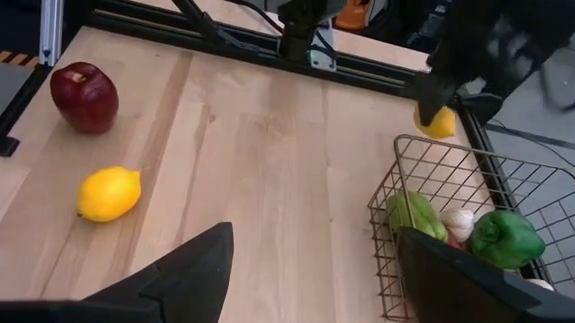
From the end effector fingertips to the red apple located at [83, 89] it is 14.9in.
To grasp the lemon located at [110, 189], the jaws have to slide left.
Projected onto the approach axis, the distance from the fingertips to the lemon located at [110, 189] comes to 8.7in.
